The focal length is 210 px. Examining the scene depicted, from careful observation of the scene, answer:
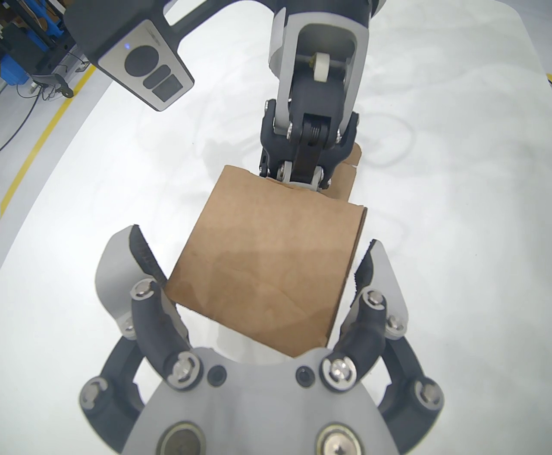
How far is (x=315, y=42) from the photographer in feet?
0.261

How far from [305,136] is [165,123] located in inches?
9.16

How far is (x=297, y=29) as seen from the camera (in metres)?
0.075

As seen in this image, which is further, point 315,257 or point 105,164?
point 105,164

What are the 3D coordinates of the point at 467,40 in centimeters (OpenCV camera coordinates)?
(27.6, -25.8, 23.9)

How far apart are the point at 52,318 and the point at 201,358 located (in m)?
0.233

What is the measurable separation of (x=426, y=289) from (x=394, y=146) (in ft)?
0.456

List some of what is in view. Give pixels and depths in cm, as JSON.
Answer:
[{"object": "carton", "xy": [267, 258], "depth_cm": 10.0}]

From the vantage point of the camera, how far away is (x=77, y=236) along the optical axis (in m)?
0.214

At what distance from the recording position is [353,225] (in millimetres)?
103

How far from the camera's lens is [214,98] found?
252mm

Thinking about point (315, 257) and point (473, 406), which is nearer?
point (315, 257)

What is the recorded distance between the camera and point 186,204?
0.209 m

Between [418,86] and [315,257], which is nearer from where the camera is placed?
[315,257]

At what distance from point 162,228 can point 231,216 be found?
126 mm

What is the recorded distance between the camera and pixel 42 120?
4.543 ft

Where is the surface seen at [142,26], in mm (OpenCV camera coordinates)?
(-54, -91, 83)

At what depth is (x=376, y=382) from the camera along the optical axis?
14.2 centimetres
